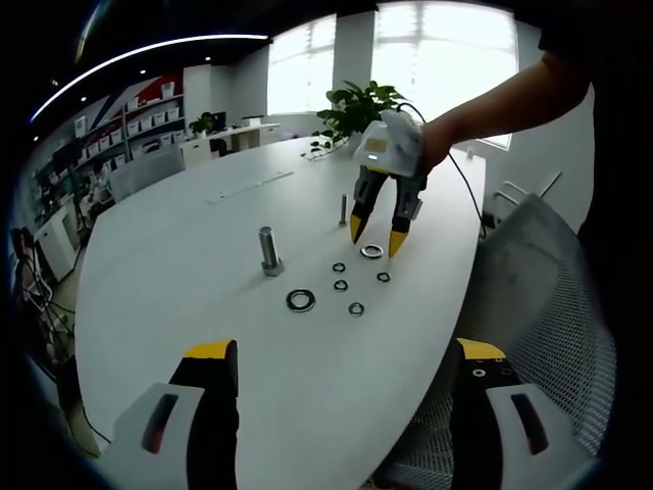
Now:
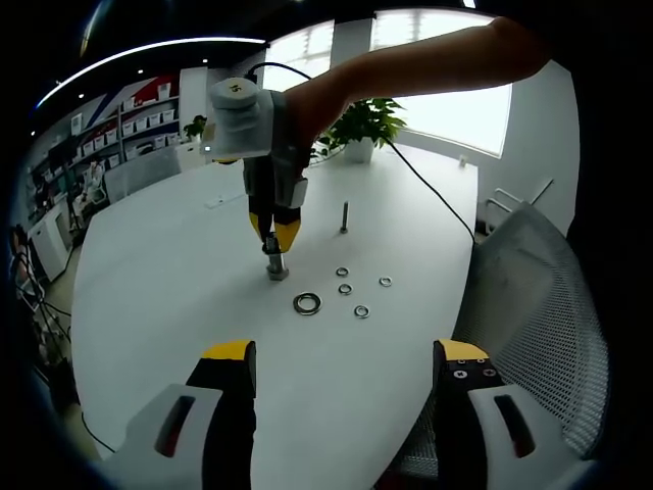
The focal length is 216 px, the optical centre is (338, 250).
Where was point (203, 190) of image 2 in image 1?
[205, 186]
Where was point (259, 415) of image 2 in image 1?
[243, 414]
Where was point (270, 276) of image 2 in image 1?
[265, 272]
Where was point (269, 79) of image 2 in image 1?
[274, 74]
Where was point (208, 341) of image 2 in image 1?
[201, 337]
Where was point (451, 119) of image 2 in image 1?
hidden
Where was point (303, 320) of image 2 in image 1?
[296, 317]
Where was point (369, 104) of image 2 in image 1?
[372, 96]
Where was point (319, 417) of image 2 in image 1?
[306, 418]
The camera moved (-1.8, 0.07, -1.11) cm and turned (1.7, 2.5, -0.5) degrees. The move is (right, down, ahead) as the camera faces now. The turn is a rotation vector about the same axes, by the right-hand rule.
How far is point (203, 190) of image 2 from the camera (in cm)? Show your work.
Match in image 1: (205, 186)
Lens distortion: too large to triangulate
Estimated depth ≈ 58.1 cm
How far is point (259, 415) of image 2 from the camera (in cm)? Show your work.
Match in image 1: (243, 414)
Lens distortion: too large to triangulate
Estimated depth ≈ 14.1 cm
